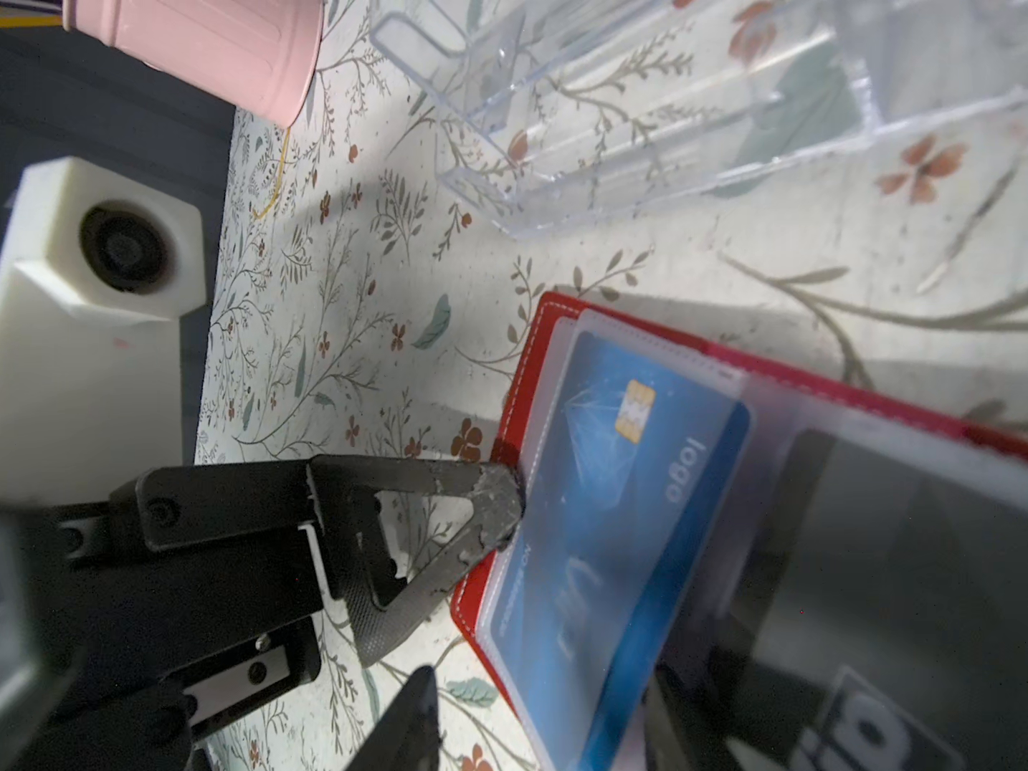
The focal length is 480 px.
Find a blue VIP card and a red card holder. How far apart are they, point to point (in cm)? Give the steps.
Blue VIP card: pixel (643, 434), depth ~ 9.8 cm
Red card holder: pixel (557, 309), depth ~ 13.5 cm
Offset in the image plane ~ 3.6 cm
Depth offset = 13.5 - 9.8 = 3.7 cm
Total distance = sqrt(offset in the image plane**2 + depth offset**2) = sqrt(3.6**2 + 3.7**2) = 5.2 cm
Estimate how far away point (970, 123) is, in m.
0.077
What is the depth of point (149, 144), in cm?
47.6
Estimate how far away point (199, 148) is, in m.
0.504
